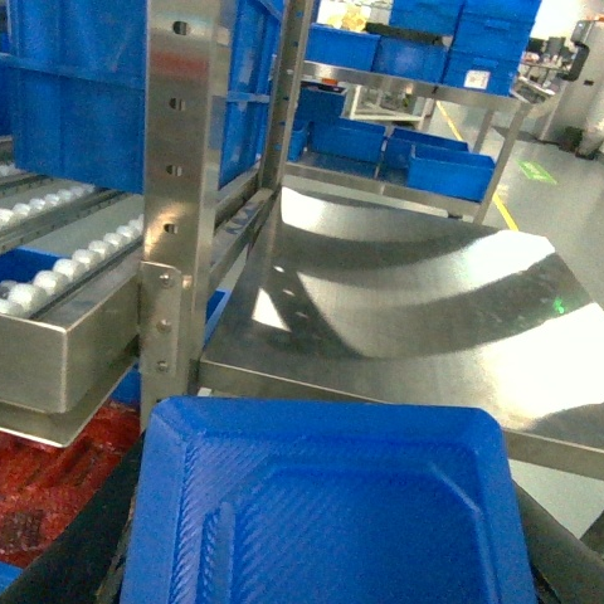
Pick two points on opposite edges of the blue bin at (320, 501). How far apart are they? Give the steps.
Real size ≈ 4.7 cm
Edge pixels: (136, 501), (515, 501)
Size in pixels = 515 − 136 = 379 px
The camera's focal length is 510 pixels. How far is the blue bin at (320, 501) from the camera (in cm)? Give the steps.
Depth = focal length × real size / size in pixels = 510 × 4.7 / 379 = 6.3 cm
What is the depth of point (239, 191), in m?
0.903
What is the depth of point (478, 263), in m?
0.877
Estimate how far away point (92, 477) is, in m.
0.856
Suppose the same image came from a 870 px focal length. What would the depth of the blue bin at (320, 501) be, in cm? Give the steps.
Depth = focal length × real size / size in pixels = 870 × 4.7 / 379 = 10.8 cm
